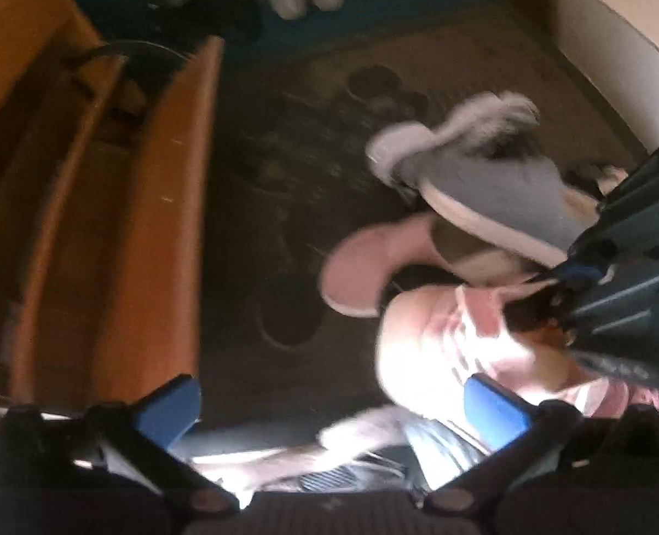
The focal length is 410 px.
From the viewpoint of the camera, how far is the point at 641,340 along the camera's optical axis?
8.6 cm

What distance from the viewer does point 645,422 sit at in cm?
7.1

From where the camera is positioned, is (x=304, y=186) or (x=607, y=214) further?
(x=304, y=186)

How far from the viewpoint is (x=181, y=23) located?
2.358ft

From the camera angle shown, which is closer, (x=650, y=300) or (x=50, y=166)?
(x=650, y=300)

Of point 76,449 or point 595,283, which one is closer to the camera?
point 76,449

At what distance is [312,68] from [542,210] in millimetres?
633

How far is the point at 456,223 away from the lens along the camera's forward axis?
1.307 ft

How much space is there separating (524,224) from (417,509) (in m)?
0.366

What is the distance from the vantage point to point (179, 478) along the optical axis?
6.6 cm

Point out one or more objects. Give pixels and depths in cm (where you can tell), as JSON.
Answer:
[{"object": "grey slip-on", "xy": [496, 195], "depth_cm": 36.8}, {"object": "dark patterned mat", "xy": [322, 136], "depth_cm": 68.4}, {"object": "wooden shoe rack", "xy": [114, 211]}, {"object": "pink slipper", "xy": [366, 262], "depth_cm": 47.5}]

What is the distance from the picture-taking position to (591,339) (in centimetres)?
10.7

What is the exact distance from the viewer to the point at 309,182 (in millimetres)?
637

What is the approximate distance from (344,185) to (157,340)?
1.293 feet

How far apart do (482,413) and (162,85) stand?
70.1cm

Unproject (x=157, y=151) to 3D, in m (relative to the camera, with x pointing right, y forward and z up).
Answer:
(-0.230, 0.500, 0.158)

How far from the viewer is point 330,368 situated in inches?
18.82

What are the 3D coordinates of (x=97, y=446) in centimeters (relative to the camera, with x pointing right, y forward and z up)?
(-5.7, 8.1, -4.3)
